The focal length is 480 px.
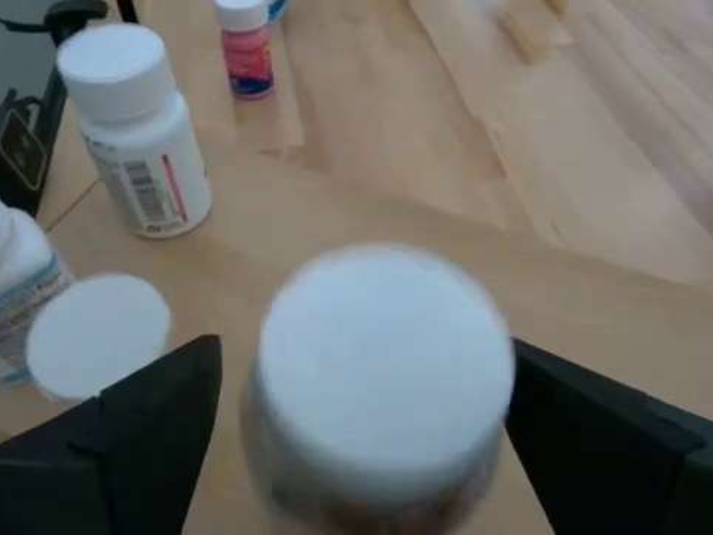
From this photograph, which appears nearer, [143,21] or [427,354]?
[427,354]

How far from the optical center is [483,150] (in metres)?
0.375

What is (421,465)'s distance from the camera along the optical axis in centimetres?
7.3

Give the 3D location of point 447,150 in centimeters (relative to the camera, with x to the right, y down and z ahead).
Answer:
(6.8, -8.8, 37.3)

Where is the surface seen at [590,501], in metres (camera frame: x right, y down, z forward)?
(0.036, 0.037, 0.078)

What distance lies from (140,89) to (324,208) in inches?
4.46

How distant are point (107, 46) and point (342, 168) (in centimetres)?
18.9

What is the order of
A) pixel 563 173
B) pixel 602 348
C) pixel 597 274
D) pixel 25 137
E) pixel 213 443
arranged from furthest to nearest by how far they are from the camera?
pixel 563 173 > pixel 25 137 > pixel 597 274 > pixel 602 348 > pixel 213 443

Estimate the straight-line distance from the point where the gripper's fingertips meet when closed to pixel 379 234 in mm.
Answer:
155

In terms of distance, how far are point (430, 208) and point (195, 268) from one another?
0.131 m

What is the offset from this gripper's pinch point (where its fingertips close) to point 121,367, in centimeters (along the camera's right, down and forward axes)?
(-7.0, 1.0, 2.5)

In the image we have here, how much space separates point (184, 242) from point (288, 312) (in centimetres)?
18.3

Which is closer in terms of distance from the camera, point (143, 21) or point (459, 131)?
point (459, 131)

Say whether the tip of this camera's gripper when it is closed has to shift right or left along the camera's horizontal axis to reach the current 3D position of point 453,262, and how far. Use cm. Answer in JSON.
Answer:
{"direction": "right", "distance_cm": 4.8}

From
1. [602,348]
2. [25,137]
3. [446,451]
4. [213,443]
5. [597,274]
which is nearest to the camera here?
[446,451]

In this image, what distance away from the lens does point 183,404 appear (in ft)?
0.261

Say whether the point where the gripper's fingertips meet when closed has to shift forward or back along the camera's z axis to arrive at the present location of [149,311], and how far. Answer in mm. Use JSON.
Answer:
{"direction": "forward", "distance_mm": 37}

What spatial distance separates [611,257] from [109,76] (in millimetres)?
300

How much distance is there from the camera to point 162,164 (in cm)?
21.6

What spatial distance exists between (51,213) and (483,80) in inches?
14.29

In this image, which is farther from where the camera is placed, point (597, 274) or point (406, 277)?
point (597, 274)

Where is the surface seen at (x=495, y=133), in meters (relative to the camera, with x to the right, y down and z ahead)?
(0.108, -0.106, 0.389)

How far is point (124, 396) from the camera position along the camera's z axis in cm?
7.1

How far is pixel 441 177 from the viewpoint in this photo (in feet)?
1.164

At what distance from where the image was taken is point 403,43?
0.463 metres

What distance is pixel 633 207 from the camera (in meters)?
0.346

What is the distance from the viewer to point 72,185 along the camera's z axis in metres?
0.333
